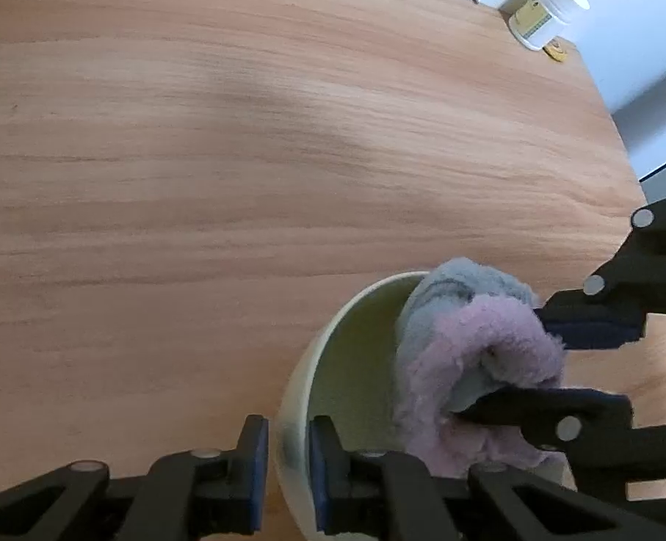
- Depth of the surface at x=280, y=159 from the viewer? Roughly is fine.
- 267 mm
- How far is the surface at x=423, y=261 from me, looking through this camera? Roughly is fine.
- 290 mm
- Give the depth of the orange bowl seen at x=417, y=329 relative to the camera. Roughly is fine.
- No orange bowl in view, so I can't say.
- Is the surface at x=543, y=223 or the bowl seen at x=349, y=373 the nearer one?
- The bowl seen at x=349, y=373
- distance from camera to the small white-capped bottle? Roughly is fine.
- 412 mm
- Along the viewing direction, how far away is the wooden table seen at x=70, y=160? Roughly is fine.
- 214 mm
